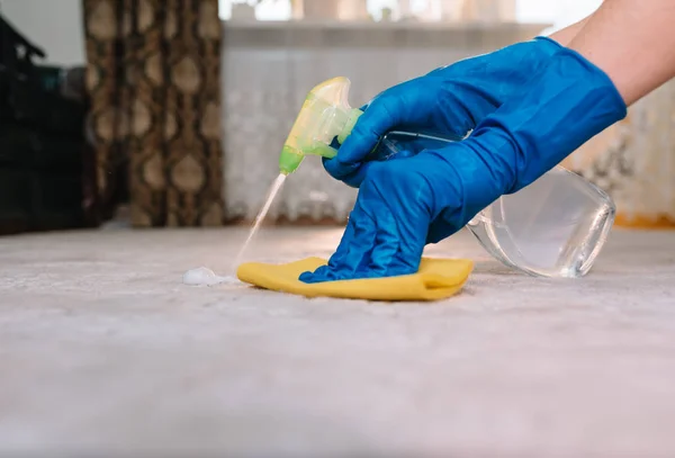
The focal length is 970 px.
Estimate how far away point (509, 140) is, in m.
0.647
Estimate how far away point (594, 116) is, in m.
0.658
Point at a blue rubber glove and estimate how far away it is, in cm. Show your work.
Location: (471, 170)
Edges: (303, 280), (606, 78)
Size in the image = sqrt((606 - 303)^2 + (280 - 78)^2) = 364 px
True size: about 24.1 cm
Depth = focal length * true size / size in the image = 970 * 24.1 / 364 = 64.2 cm
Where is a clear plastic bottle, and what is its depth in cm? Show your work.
Location: (532, 217)
Edges: (379, 145), (600, 249)
Size in the image = sqrt((600 - 379)^2 + (249 - 145)^2) = 244 px
True size: about 18.8 cm
Depth = focal length * true size / size in the image = 970 * 18.8 / 244 = 74.7 cm
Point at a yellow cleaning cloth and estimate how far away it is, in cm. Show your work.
Location: (362, 289)
Edges: (239, 278), (466, 280)
Size in the image = sqrt((466 - 239)^2 + (280 - 278)^2) = 227 px
True size: about 14.1 cm
Depth = focal length * true size / size in the image = 970 * 14.1 / 227 = 60.3 cm
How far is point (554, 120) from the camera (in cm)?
64.9
